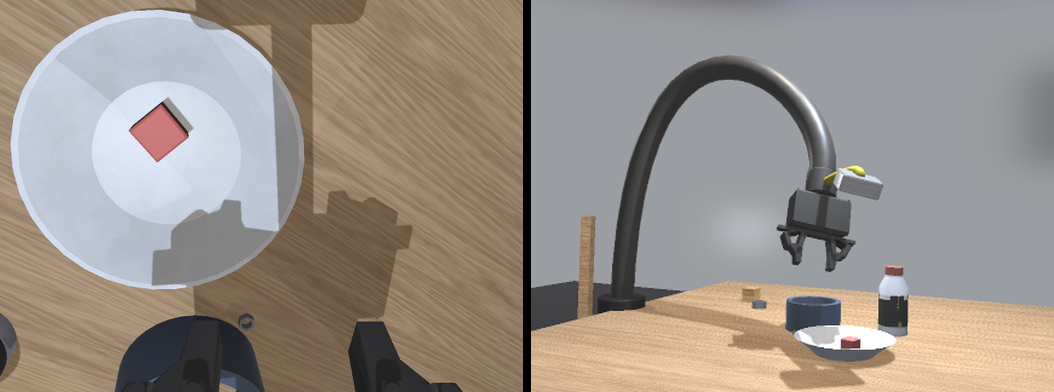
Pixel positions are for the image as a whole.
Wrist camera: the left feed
Query: How far in front of the tool tip does the cube sit along the gripper's pointing direction, ignoring sideways offset?
[A] 14.1 cm
[B] 9.9 cm
Result: B
Query: Which way, and how far, should the hand shift sideways to be centered on the cube?
[A] 5.8 cm to the right
[B] 5.8 cm to the left
Result: B
